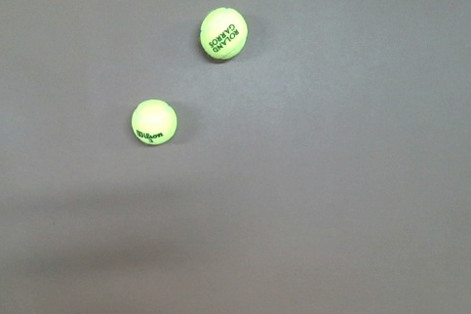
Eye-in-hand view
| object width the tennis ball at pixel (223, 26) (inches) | 2.6 |
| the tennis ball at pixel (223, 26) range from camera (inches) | 20.3 |
